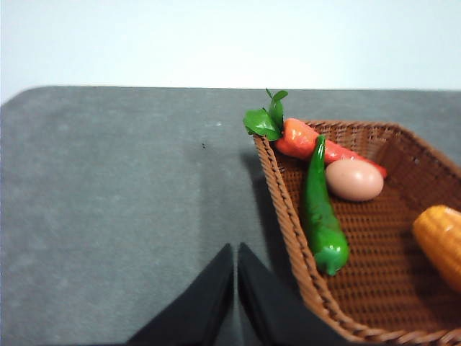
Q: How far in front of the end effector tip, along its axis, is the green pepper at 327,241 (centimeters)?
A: 11.3 centimeters
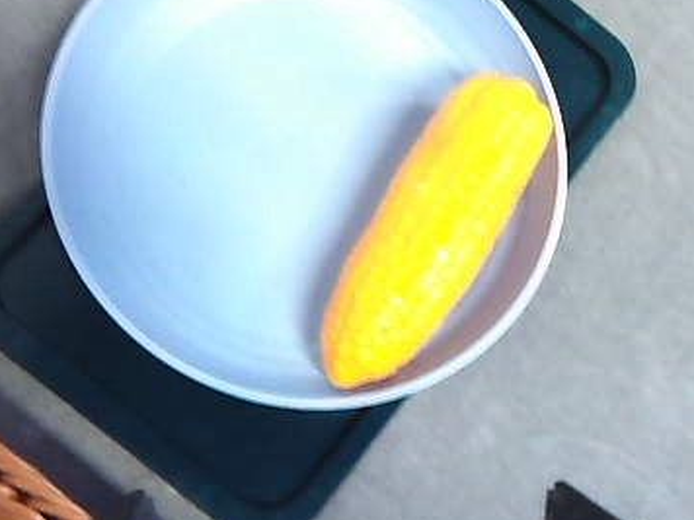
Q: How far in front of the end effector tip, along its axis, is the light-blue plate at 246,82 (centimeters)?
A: 27.7 centimeters
